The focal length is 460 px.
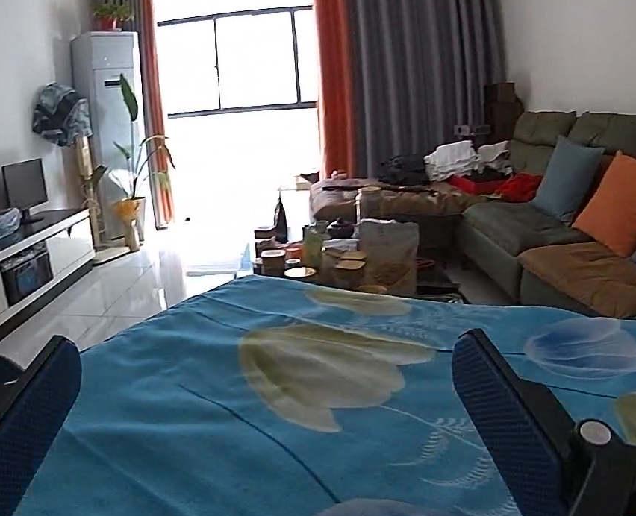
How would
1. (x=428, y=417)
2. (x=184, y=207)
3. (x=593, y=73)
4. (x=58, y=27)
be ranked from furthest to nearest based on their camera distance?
(x=184, y=207), (x=58, y=27), (x=593, y=73), (x=428, y=417)

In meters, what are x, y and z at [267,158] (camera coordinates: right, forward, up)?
(-0.442, 3.995, 0.882)

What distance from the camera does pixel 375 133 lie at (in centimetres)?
359.9

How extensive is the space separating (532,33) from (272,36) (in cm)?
217.2

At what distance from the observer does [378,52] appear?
3402mm

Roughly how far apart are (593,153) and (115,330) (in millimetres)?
2366

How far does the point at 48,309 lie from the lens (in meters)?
2.16

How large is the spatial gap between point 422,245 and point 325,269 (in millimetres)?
1343

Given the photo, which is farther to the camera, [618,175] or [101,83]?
[101,83]

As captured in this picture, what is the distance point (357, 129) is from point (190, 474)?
11.675 feet

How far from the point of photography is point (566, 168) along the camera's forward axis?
6.444ft

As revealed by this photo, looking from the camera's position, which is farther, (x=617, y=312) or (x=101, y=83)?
(x=101, y=83)

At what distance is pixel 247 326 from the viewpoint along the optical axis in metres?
0.43

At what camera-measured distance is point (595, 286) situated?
121.5 centimetres

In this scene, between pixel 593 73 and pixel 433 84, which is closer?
pixel 593 73

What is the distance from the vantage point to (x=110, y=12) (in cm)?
294.7

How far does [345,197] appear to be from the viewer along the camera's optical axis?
2.48 m

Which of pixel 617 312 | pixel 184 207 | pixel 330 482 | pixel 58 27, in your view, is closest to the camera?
pixel 330 482

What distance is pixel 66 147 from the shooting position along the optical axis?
2877mm

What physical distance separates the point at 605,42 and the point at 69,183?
11.925ft

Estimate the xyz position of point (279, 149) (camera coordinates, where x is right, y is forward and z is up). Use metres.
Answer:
(-0.333, 3.970, 0.957)

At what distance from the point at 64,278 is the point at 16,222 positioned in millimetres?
447

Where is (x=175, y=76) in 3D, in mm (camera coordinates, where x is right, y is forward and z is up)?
(-1242, 3697, 1603)
